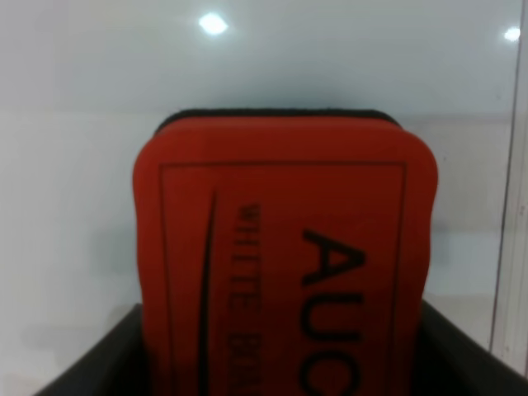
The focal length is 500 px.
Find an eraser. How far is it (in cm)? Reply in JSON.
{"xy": [284, 256], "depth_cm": 9.1}
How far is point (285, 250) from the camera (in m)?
0.091
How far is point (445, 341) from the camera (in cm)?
9.4
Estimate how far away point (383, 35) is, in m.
0.143
